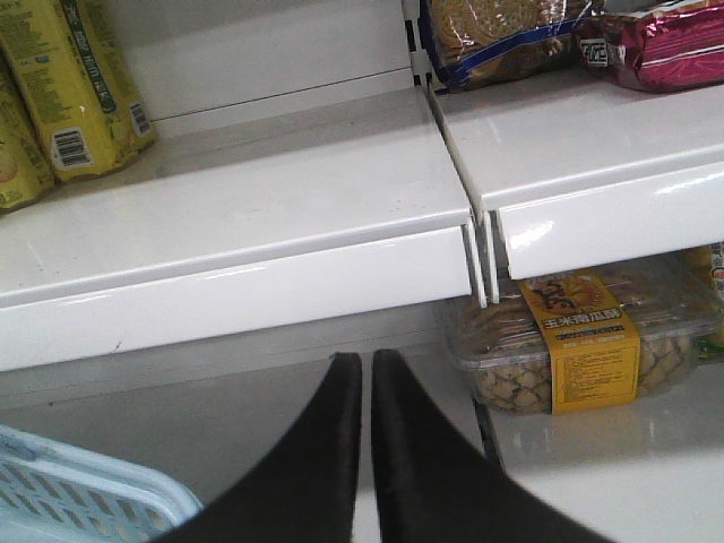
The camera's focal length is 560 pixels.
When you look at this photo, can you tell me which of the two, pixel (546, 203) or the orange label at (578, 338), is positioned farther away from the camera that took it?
The farther one is the orange label at (578, 338).

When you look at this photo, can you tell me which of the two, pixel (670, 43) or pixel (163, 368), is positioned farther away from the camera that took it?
The farther one is pixel (163, 368).

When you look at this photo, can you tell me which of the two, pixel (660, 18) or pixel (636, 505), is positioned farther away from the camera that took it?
The farther one is pixel (636, 505).

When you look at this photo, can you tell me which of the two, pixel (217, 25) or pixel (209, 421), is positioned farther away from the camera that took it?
The farther one is pixel (209, 421).

